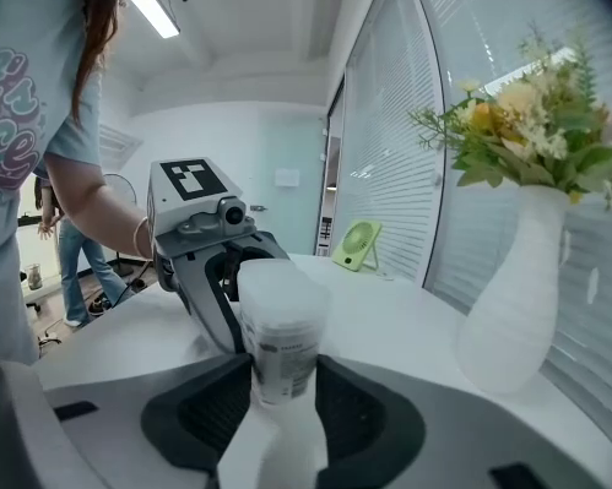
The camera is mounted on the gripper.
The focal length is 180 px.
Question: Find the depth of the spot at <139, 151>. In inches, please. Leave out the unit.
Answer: 76.8

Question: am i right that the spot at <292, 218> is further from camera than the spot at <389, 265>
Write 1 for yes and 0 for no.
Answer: 1

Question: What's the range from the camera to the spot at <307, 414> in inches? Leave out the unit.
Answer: 3.9

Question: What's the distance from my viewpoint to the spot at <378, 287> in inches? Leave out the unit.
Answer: 15.8

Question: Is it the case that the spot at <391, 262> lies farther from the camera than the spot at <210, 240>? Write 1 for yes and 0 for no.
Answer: 1

